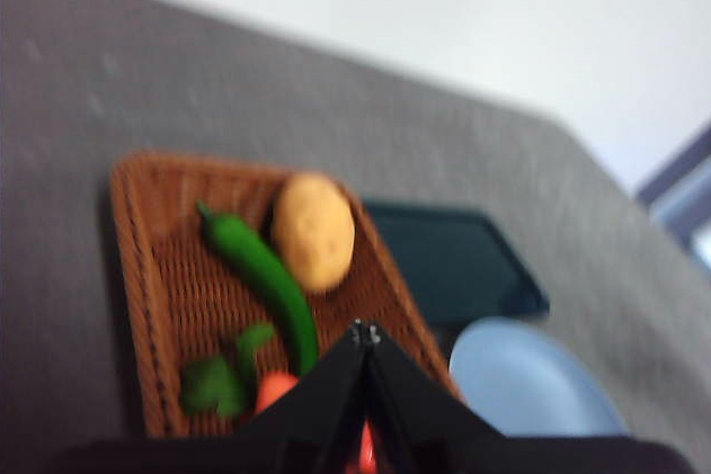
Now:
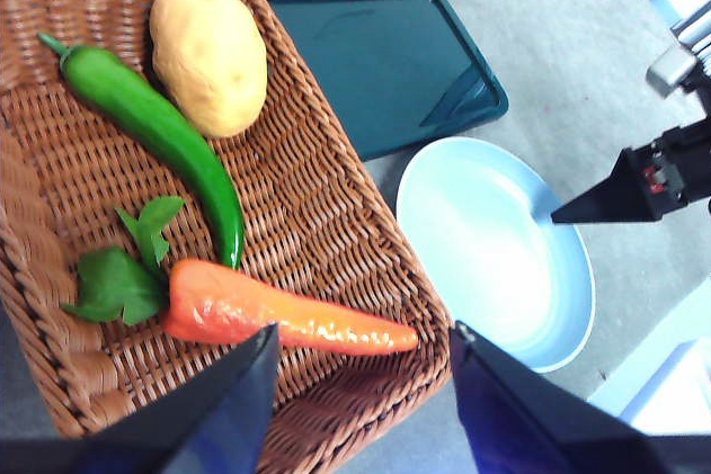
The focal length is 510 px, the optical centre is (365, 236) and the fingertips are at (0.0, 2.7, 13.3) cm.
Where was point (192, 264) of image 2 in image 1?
[278, 375]
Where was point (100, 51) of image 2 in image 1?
[235, 219]
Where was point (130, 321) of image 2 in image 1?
[222, 414]
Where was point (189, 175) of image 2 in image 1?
[281, 313]
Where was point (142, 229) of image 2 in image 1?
[243, 344]
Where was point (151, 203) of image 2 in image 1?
[249, 328]
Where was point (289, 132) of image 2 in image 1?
[365, 295]
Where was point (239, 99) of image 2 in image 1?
[330, 264]
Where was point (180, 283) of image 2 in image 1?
[266, 390]
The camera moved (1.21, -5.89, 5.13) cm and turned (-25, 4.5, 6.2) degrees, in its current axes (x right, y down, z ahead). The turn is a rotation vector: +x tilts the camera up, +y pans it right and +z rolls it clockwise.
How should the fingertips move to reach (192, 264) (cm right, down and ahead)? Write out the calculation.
Same point in image 1: (278, 375)
Lens distortion: small
With the camera's turn undone = (278, 375) rotated by (25, -4.5, -6.2) degrees = (242, 160)
Parallax in y = 160 - 264 = -104 px
Pixels from centre = 160 - 236 = -76 px
Depth = (focal length * move down - pixels from centre * move ahead) / parallax = (510 * (-5.89) - (-76) * 5.13) / (-104) = (-3003.9 - (-389.88)) / (-104) = -2614.02 / (-104) = 25.1 cm
Right of the camera = (x - centre x) * depth / focal length = (192 - 365) * 25.1 / 510 = -8.5 cm
Down from the camera = (y - centre y) * depth / focal length = (264 - 236) * 25.1 / 510 = 1.4 cm
Offset = (right, down, depth) - fingertips = (-8.5, 1.4, 25.1) - (0.0, 2.7, 13.3) = (-8.5, -1.3, 11.8) cm
If I closed now, would that point be between the fingertips? no
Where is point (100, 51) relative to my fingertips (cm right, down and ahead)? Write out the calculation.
Same point in image 1: (235, 219)
Lens distortion: small
With the camera's turn undone = (235, 219) rotated by (25, -4.5, -6.2) degrees = (158, -6)
Parallax in x = 158 - 100 = 58 px
Pixels from centre = 158 - 365 = -207 px
Depth = (focal length * move right - pixels from centre * move ahead) / parallax = (510 * 1.21 - (-207) * 5.13) / 58 = (617.1 - (-1061.91)) / 58 = 1679.01 / 58 = 28.9 cm
Right of the camera: about -14.8 cm
Down from the camera: about -10.4 cm
Offset = (right, down, depth) - fingertips = (-14.8, -10.4, 28.9) - (0.0, 2.7, 13.3) = (-14.8, -13.1, 15.6) cm
If I closed now, would that point be between the fingertips? no
